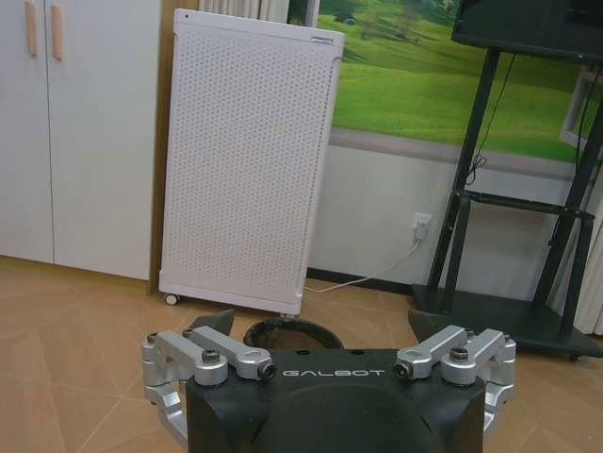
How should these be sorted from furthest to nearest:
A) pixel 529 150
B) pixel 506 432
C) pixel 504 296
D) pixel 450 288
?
pixel 504 296 → pixel 529 150 → pixel 450 288 → pixel 506 432

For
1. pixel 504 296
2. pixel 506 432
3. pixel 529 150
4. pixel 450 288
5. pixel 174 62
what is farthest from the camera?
pixel 504 296

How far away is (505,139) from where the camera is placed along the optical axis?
1.69 metres

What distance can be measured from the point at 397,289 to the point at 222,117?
1.22 metres

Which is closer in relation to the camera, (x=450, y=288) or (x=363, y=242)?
(x=450, y=288)

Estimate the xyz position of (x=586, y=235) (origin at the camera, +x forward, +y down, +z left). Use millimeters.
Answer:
(1522, 16, -1176)

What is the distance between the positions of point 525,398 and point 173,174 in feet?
4.71

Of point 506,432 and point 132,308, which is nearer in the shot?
point 506,432

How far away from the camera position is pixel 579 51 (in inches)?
53.53

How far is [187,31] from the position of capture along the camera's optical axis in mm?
1197

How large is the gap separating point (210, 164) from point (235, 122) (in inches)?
6.77

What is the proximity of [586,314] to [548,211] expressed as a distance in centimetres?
61.1

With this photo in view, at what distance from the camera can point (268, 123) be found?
4.117ft

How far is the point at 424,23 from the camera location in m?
1.59

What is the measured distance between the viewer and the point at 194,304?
1.51 metres

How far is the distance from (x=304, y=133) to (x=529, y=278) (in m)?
1.39

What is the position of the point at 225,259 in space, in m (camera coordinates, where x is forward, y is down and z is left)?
(1.397, 0.103, 0.290)

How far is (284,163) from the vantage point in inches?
50.67

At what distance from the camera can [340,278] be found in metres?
1.93

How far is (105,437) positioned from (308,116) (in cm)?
105.9

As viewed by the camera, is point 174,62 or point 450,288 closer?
point 174,62

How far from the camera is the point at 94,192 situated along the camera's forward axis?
1395 mm

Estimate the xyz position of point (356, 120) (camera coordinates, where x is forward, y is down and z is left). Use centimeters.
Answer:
(172.4, -51.8, -25.1)
